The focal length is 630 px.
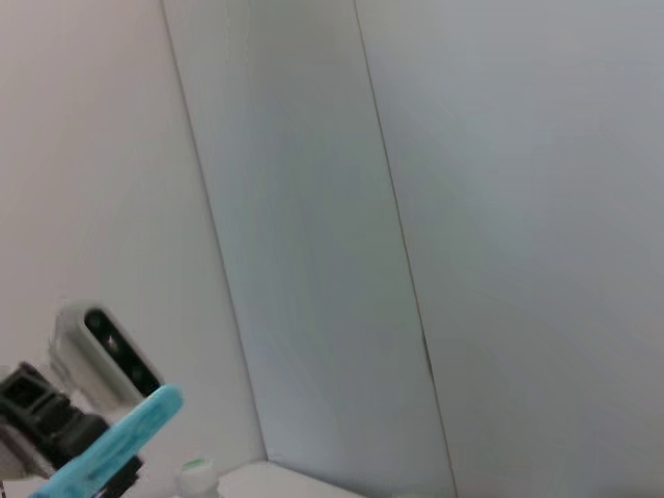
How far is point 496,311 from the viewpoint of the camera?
600mm

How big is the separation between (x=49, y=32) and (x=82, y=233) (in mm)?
292

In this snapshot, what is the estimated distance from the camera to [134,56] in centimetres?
96.8

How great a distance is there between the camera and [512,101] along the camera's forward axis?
550 mm

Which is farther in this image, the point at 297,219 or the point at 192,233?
the point at 192,233

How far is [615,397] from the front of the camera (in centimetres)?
51.3

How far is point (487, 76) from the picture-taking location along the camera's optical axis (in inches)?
22.37

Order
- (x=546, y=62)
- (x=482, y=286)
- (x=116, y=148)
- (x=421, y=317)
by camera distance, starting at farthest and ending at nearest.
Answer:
1. (x=116, y=148)
2. (x=421, y=317)
3. (x=482, y=286)
4. (x=546, y=62)

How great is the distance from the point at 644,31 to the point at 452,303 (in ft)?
0.989

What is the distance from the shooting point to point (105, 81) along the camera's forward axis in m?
0.944

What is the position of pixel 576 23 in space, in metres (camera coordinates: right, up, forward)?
(0.184, 0.176, 0.493)

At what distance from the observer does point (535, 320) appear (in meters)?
0.565

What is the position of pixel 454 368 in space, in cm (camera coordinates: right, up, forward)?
(12.1, -12.4, 65.8)

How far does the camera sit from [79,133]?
92.0 cm

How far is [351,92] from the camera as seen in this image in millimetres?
711

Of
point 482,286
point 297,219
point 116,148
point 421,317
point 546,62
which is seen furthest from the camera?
point 116,148

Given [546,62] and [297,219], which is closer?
[546,62]

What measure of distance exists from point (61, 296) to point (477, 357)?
59.0cm

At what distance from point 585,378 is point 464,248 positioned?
16.4cm

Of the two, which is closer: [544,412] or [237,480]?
[544,412]

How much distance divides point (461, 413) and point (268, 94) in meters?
0.467

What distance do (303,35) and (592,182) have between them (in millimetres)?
404

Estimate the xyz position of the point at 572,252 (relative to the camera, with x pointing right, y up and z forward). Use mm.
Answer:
(194, -2, 525)
